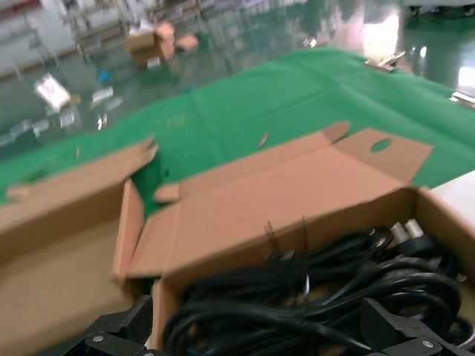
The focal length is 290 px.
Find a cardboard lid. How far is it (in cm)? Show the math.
Position in the image: (315, 174)
Edges: (139, 240), (410, 140)
Span in pixels = sqrt((410 - 139)^2 + (240 - 140)^2) = 289 px
Actual span ≈ 32.1 cm
Depth = focal length * actual span / span in pixels = 290 * 32.1 / 289 = 32.2 cm
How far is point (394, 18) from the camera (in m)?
3.113
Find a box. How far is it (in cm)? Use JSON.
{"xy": [58, 235], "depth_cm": 42.4}
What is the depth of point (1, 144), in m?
3.236
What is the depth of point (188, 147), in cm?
54.4
